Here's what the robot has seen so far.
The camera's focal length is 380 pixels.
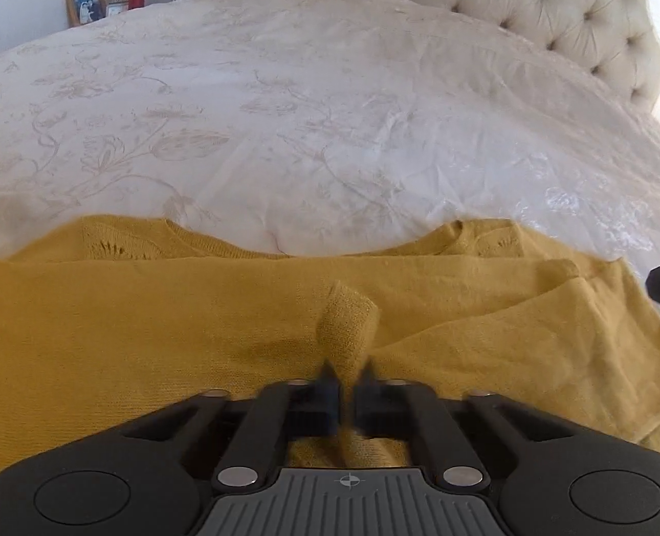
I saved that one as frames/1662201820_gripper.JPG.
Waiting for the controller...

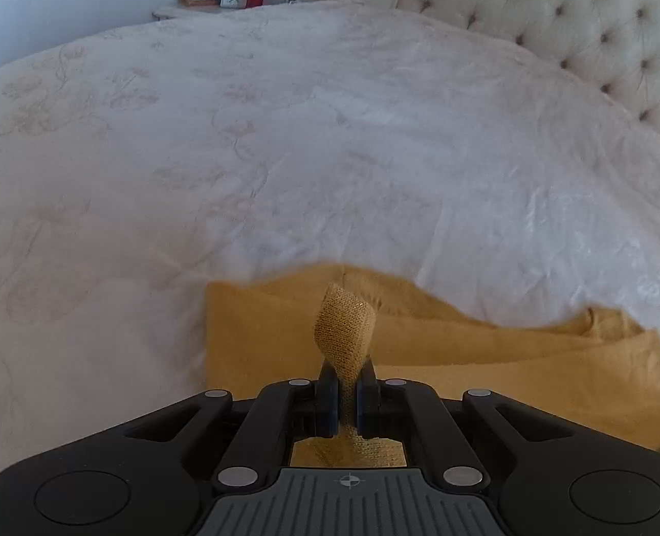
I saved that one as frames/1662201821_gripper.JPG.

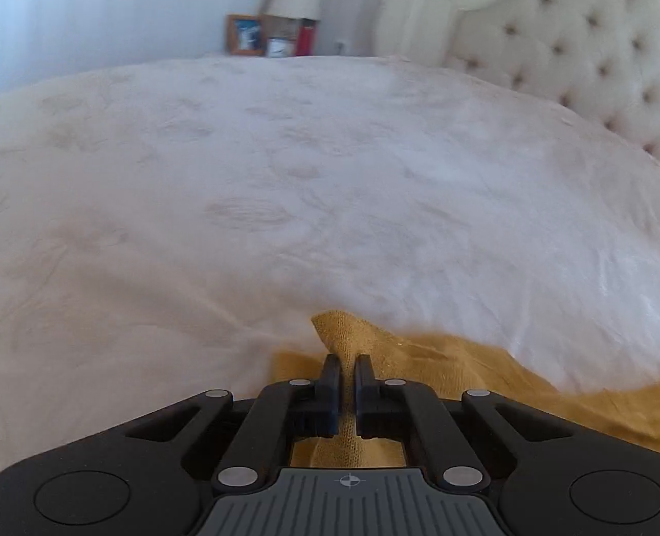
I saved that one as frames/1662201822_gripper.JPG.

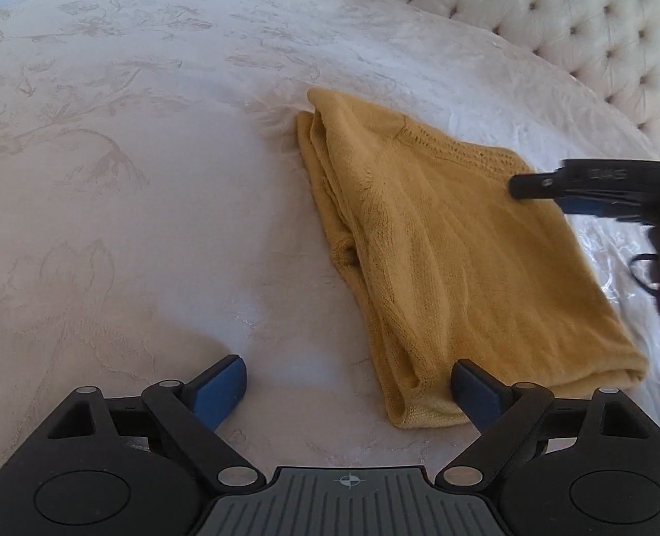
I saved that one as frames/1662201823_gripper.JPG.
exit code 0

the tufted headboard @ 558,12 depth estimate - 35 inches
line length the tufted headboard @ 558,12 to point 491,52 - 17 inches
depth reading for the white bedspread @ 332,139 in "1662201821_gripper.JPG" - 15 inches
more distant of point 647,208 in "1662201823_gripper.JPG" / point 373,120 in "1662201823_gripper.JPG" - point 373,120 in "1662201823_gripper.JPG"
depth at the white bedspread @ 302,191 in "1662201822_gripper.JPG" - 12 inches
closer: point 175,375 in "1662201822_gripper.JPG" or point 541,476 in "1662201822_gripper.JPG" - point 541,476 in "1662201822_gripper.JPG"
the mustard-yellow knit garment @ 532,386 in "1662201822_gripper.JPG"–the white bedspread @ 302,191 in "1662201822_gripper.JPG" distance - 9 inches
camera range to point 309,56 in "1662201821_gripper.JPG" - 22 inches
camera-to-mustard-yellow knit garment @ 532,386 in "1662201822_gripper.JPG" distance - 7 inches
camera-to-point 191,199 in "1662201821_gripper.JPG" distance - 11 inches
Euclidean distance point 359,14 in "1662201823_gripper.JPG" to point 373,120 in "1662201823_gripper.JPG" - 31 inches
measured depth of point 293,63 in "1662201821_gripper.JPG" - 21 inches
